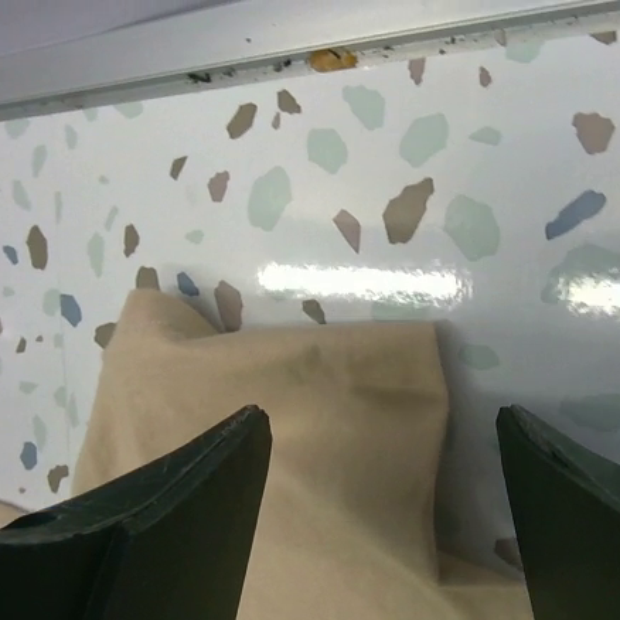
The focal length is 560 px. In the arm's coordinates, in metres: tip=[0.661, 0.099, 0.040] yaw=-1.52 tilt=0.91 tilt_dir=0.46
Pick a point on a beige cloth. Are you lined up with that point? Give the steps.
Beige cloth: at (350, 598)
Where the gripper would land if lowered vertically: (399, 409)
Gap right in the picture ≈ -0.023 m
Gap up in the picture ≈ -0.067 m
Picture right, in the arm's axes = (cos(yaw), sin(yaw)) = (cos(-1.52), sin(-1.52)) = (0.051, -0.999)
Picture up, in the arm's axes = (-sin(yaw), cos(yaw)) = (0.999, 0.051)
Move = gap right × picture right + gap up × picture up = -0.023 × (0.051, -0.999) + (-0.067) × (0.999, 0.051) = (-0.068, 0.020) m
Goal = tip + move = (0.661, 0.099) + (-0.068, 0.020) = (0.593, 0.119) m
Distance to move = √((-0.068)² + 0.020²) = 0.071 m
Lined up (within 0.02 m)? 0.071 ≥ 0.02, so no
